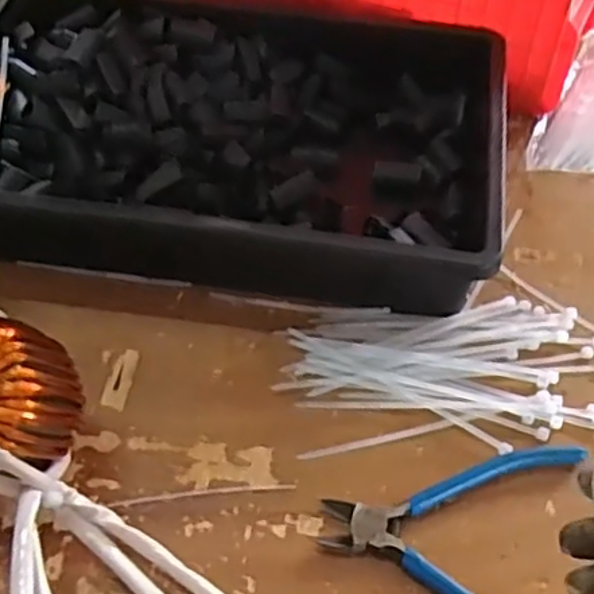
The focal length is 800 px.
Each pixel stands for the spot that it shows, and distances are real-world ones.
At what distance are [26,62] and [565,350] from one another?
0.415 metres

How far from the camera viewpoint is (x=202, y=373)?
46.8cm

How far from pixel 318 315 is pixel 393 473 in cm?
11.7

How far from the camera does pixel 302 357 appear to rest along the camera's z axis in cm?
47.2

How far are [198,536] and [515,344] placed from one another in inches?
8.70

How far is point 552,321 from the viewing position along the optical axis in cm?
49.0

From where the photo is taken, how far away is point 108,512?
386mm

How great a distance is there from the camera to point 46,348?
0.397m

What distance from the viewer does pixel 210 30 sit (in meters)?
0.610

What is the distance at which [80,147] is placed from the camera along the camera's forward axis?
1.788 ft

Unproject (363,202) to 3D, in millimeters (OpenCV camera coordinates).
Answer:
(46, -63, 565)

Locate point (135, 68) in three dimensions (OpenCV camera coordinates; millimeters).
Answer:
(-112, -157, 588)

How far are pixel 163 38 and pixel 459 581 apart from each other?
0.430 metres

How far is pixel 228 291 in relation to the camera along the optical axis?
511mm

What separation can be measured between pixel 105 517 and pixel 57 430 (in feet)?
0.160

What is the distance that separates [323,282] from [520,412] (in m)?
0.145

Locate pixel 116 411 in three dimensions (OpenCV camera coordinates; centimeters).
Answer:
(-10.1, 6.5, 44.9)

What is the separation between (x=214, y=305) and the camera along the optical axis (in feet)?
1.651
